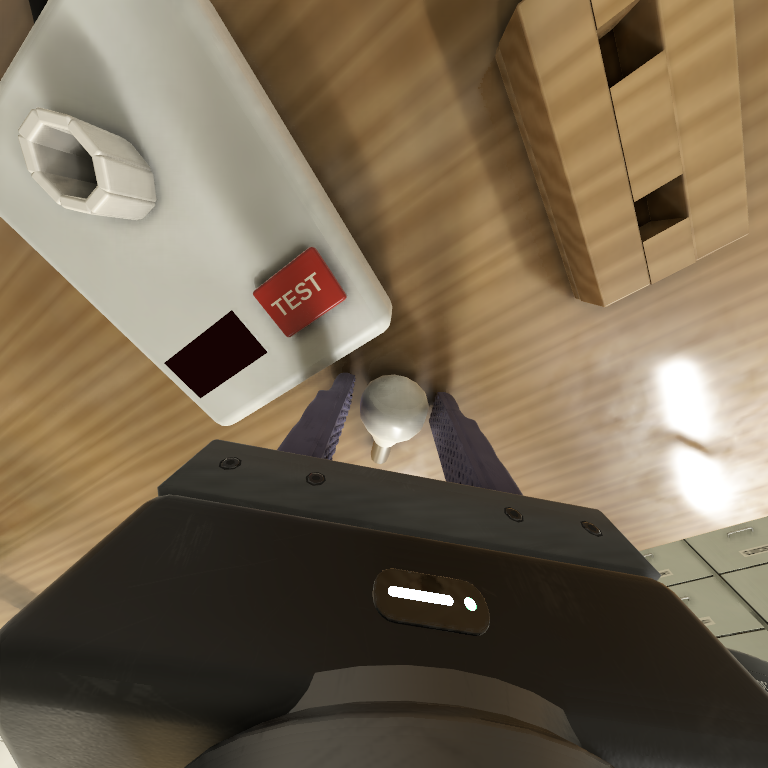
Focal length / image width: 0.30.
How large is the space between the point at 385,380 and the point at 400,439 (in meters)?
0.036

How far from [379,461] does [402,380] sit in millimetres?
76

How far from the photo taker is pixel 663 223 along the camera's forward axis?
4.89 inches

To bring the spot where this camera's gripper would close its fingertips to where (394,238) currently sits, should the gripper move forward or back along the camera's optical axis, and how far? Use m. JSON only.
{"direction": "back", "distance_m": 0.038}

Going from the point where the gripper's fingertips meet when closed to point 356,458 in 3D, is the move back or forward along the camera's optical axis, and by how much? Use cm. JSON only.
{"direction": "forward", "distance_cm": 3.2}

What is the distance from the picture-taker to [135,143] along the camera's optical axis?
0.098 m

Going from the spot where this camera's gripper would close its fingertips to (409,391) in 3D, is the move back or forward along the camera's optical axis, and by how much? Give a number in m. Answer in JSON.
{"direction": "back", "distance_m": 0.032}

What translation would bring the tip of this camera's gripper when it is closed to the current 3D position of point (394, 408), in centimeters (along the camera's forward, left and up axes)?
(-3.6, 0.0, -0.3)

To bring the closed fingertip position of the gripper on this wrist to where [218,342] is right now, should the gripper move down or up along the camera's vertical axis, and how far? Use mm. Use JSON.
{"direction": "up", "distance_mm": 30}

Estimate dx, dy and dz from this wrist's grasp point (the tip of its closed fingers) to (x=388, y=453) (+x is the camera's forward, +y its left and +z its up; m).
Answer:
(0.010, 0.003, -0.040)

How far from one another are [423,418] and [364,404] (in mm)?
35

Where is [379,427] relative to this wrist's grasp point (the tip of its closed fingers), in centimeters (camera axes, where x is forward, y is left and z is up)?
(-3.2, 0.9, -1.5)

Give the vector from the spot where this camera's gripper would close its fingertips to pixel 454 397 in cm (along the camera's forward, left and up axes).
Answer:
(0.3, -4.3, 0.1)

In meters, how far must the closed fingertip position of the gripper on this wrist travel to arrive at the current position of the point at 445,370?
0.040

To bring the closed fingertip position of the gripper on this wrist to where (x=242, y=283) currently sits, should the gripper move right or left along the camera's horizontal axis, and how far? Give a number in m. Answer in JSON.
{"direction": "left", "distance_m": 0.068}

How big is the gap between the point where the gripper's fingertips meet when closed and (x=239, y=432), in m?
0.125

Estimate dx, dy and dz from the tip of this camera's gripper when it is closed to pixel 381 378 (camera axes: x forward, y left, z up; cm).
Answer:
(-2.1, 0.8, 1.4)

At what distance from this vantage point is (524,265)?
0.150 m

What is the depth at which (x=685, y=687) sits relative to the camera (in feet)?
0.131

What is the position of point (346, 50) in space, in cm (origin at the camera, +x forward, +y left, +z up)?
(11.7, 1.6, 14.5)
